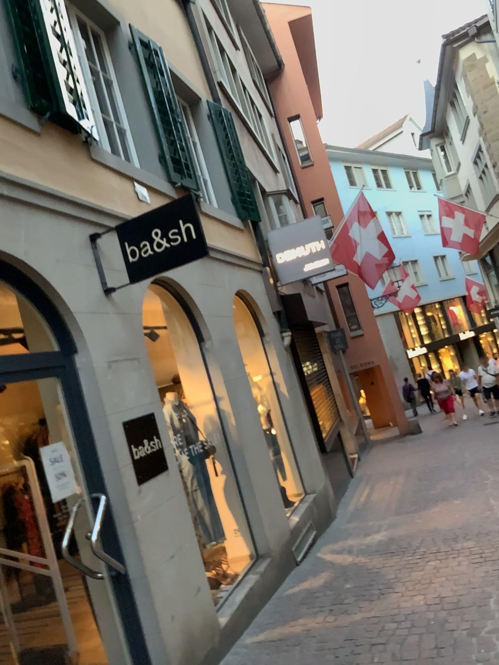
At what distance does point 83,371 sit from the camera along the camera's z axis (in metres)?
3.31

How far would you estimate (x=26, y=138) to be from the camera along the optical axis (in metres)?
3.36

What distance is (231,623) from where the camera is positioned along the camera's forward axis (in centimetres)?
404

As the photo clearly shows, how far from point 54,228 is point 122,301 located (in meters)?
0.71

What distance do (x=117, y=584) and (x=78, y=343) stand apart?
143cm

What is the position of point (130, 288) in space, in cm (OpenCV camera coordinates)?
(-85, -27, 399)

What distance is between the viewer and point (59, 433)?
132 inches

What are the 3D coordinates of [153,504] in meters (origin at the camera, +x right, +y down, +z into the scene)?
(-0.60, 1.13, 3.50)

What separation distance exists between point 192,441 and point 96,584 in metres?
1.65

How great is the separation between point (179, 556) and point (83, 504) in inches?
30.8

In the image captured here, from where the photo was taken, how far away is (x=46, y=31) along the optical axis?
12.3 feet

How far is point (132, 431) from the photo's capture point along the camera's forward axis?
3.52 meters

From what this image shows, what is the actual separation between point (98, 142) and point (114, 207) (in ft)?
1.75

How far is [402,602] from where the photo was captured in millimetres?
3820

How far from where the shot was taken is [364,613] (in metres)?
3.80

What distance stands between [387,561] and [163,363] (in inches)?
98.1

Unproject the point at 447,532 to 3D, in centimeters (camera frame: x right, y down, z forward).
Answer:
(178, 185, 497)

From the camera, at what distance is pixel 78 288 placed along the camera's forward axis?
3.41 metres
